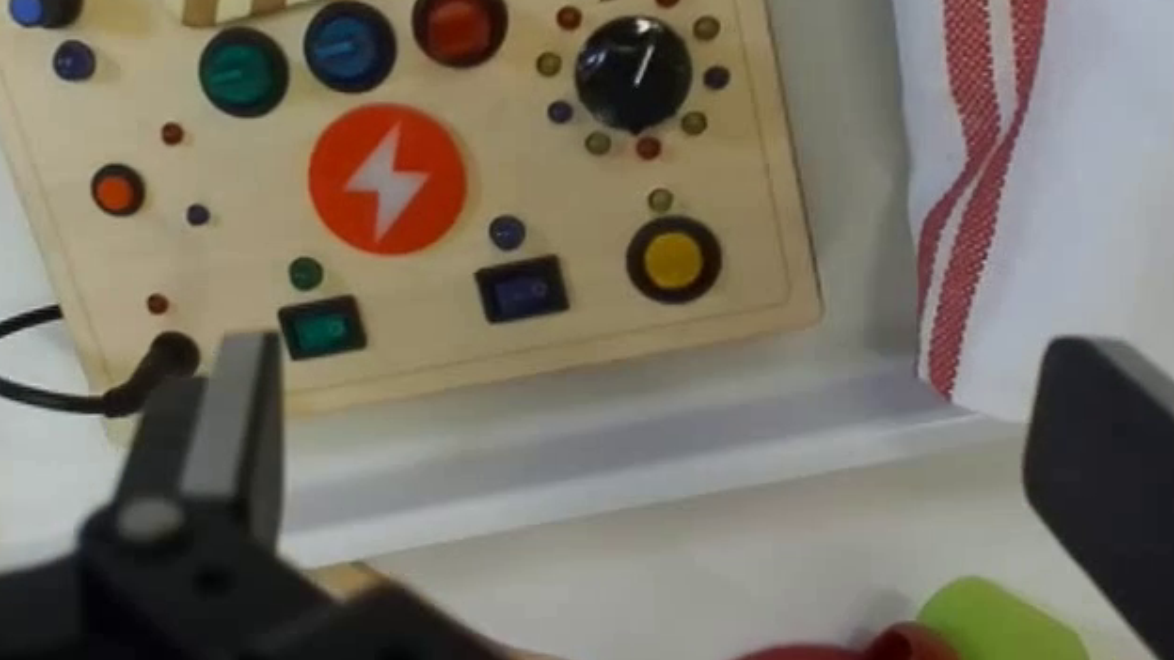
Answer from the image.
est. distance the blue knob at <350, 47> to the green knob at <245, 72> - 27 mm
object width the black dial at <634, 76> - 26 mm
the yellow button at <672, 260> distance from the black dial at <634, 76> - 51 mm
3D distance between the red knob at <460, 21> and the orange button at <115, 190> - 101 mm
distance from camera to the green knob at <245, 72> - 334 mm
